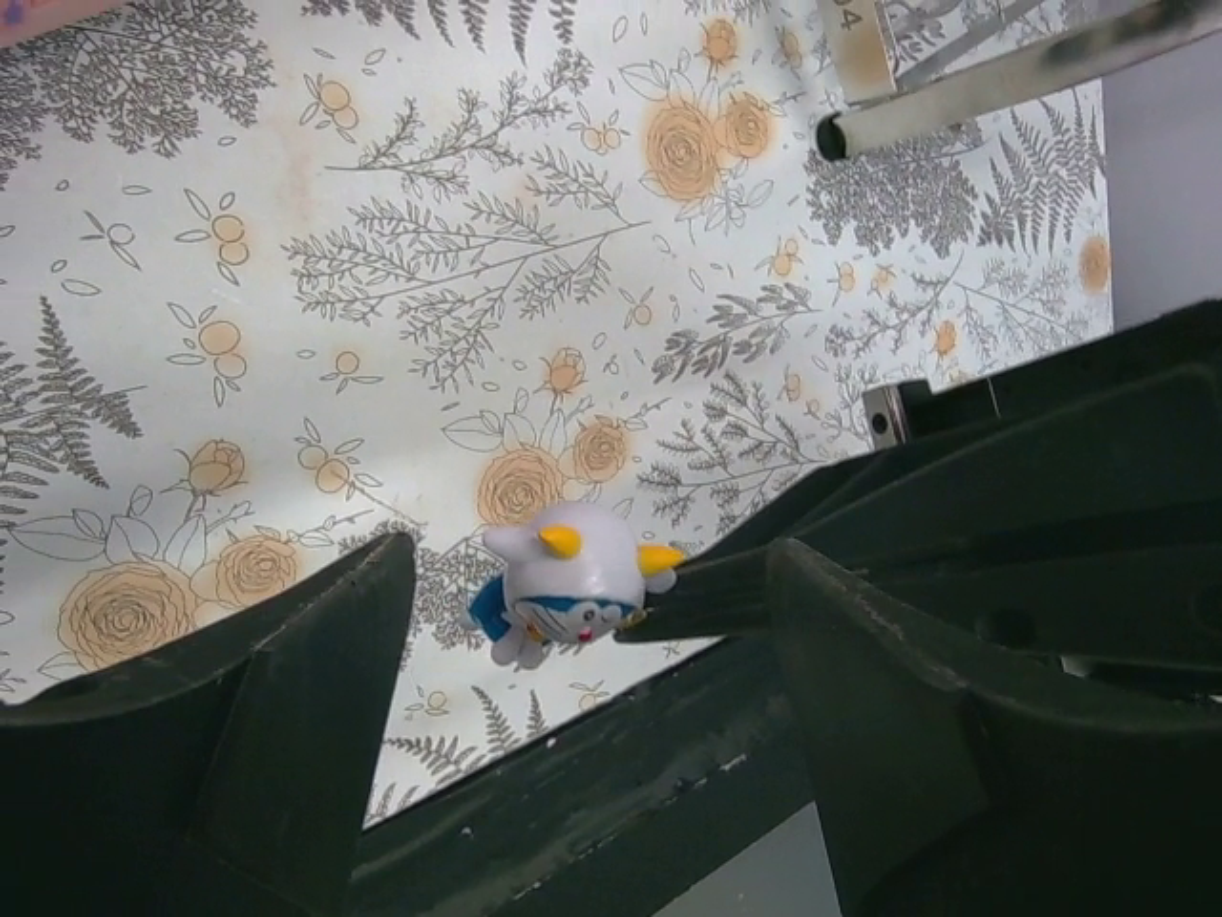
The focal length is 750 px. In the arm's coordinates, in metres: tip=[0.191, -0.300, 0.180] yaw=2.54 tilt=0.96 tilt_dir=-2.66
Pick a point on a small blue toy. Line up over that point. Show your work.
Small blue toy: pixel (579, 574)
Going straight down, the gripper lands at: (362, 488)
Error right in the image ≈ -0.007 m, ignoring height (the point only appears right of the landing spot because of the viewpoint)
Error up in the image ≈ -0.001 m
Image right, in the arm's axes = (cos(yaw), sin(yaw)) = (cos(2.54), sin(2.54)) = (-0.824, 0.566)
Image up, in the arm's axes = (-sin(yaw), cos(yaw)) = (-0.566, -0.824)
Move = error right * image right + error up * image up = -0.007 * (-0.824, 0.566) + (-0.001) * (-0.566, -0.824) = (0.006, -0.003) m
Target = tip + move = (0.191, -0.300) + (0.006, -0.003) = (0.197, -0.303) m
Distance to move = sqrt(0.006^2 + (-0.003)^2) = 0.007 m
Lined up already (within 0.02 m)? 0.007 < 0.02, so yes
